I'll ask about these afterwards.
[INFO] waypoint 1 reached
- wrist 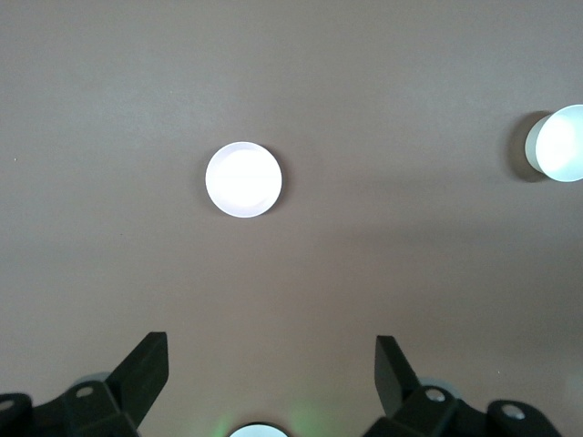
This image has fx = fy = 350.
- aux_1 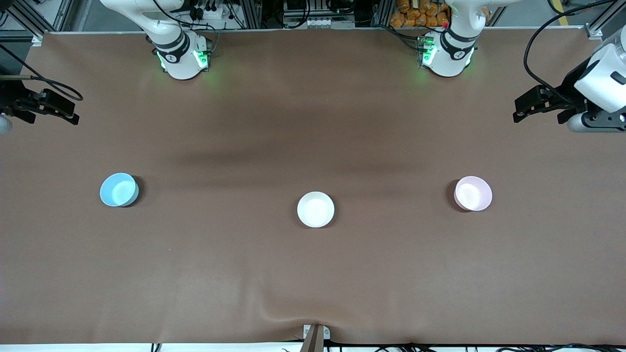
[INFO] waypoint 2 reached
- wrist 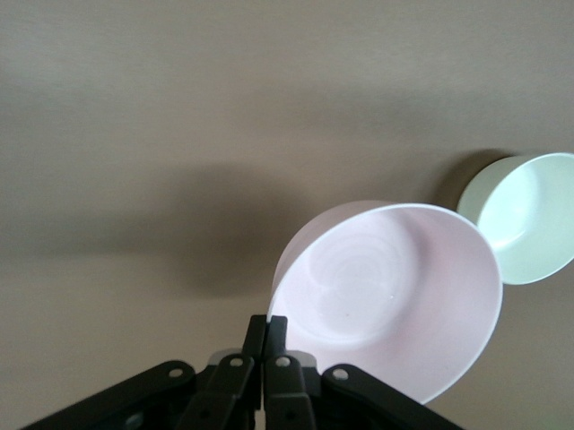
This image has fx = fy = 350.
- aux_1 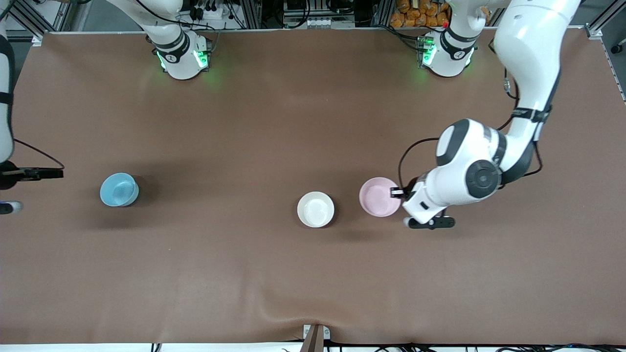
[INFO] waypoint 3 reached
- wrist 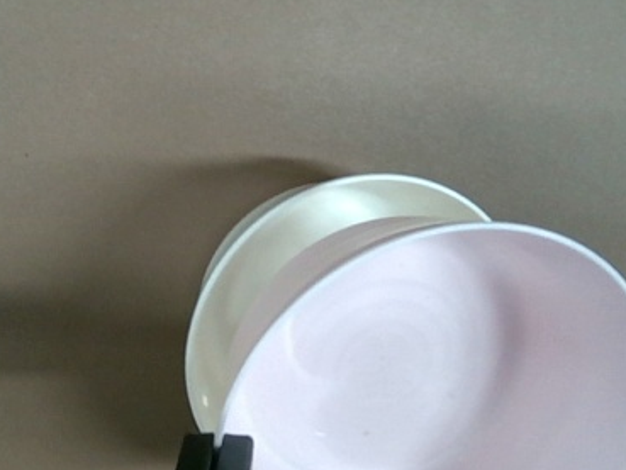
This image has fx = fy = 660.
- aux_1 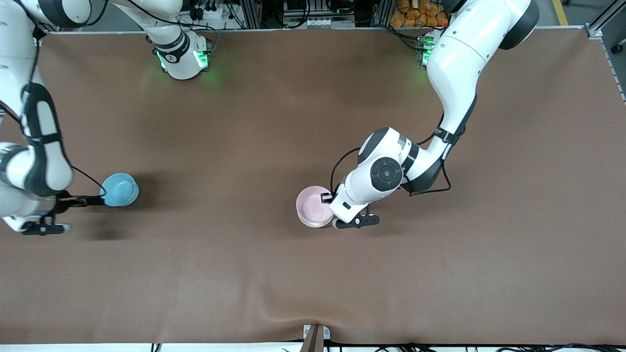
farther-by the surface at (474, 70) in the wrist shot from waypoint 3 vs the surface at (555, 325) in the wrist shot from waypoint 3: 5.3 cm
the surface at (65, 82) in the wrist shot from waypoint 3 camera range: 20.0 cm
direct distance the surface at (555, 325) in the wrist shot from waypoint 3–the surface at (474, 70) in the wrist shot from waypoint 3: 10.0 cm
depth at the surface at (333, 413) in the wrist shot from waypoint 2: 10.9 cm
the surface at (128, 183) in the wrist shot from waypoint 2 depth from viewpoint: 26.1 cm
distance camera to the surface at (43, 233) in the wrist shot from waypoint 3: 20.8 cm
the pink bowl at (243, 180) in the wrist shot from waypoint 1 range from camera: 59.1 cm
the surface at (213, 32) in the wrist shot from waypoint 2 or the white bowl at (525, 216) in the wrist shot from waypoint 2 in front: The surface at (213, 32) in the wrist shot from waypoint 2
